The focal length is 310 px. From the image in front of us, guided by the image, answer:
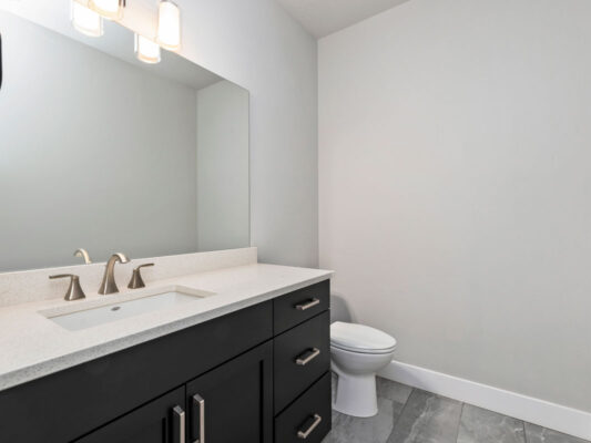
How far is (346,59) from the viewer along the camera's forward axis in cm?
239

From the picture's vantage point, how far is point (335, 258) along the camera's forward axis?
2.47 metres

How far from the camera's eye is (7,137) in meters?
0.99

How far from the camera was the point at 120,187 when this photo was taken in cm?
129

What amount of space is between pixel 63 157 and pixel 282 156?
129 cm

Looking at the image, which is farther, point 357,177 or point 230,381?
point 357,177

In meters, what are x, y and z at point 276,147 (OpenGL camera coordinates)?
(-0.13, 0.50, -2.11)

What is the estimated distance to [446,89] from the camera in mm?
1981

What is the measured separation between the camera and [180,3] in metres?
1.49

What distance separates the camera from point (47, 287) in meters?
1.05

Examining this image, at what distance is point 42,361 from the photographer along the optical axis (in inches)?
23.4

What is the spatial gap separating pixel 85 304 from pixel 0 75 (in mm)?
693

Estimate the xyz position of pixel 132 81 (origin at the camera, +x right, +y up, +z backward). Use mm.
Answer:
(-703, 606, -1350)

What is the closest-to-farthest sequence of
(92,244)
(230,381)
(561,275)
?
(230,381) < (92,244) < (561,275)

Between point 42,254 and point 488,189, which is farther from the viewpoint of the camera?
point 488,189

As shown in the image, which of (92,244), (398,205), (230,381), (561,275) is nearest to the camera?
(230,381)

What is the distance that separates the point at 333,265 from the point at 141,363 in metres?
1.85

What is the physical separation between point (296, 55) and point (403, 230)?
1497mm

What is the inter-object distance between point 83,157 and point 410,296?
199cm

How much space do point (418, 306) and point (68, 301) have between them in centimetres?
193

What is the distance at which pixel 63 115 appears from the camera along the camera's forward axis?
3.68ft

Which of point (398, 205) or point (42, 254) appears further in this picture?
point (398, 205)

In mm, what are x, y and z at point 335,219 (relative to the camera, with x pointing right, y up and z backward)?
(317, 14, -2459)
